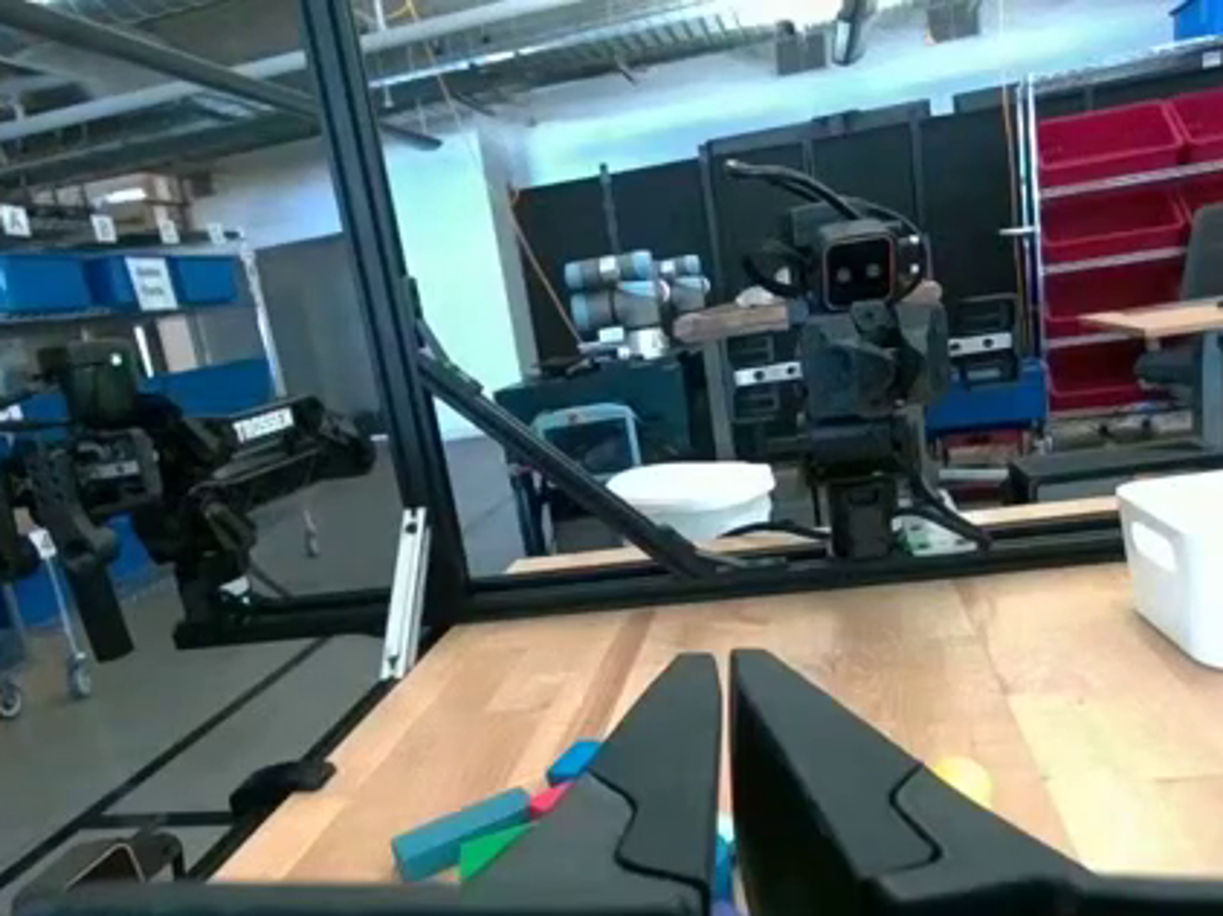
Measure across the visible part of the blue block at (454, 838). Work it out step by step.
Real size ≈ 6.7 cm
Edges: (398, 863), (525, 807)
Size in the image = √((525 - 398)² + (863 - 807)²) = 139 px
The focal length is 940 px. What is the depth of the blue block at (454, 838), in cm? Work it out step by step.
Distance = focal length × real size / size in the image = 940 × 6.7 / 139 = 45.3 cm
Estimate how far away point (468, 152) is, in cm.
459.7
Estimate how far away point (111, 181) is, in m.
4.496
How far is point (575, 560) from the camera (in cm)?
91.2
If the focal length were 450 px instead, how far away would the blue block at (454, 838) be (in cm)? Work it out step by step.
Distance = focal length × real size / size in the image = 450 × 6.7 / 139 = 21.7 cm
